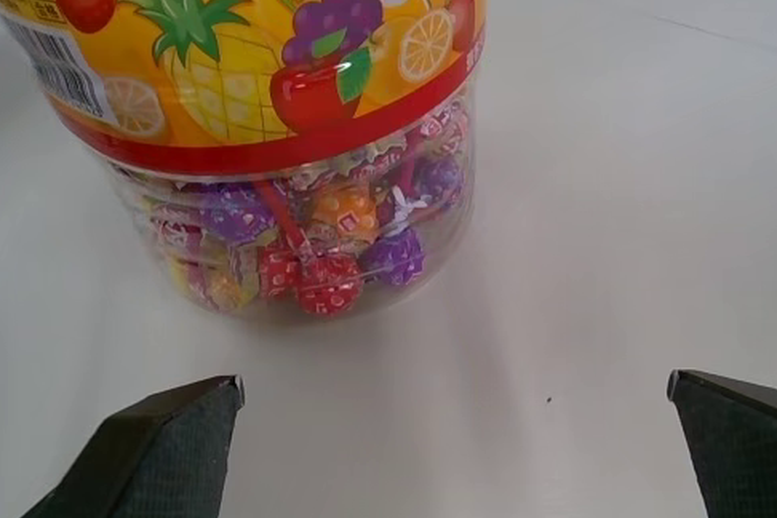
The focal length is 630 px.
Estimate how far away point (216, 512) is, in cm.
9.1
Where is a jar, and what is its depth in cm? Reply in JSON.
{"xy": [274, 115], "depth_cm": 15.0}
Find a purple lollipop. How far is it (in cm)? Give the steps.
Position in the image: (232, 213)
Endpoints: (200, 213), (270, 213)
Apparent size = 270 − 200 = 70 px
Physical size ≈ 2.0 cm
Depth = focal length × physical size / apparent size = 630 × 2.0 / 70 = 18.0 cm
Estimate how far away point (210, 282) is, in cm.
20.7
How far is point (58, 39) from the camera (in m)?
0.138
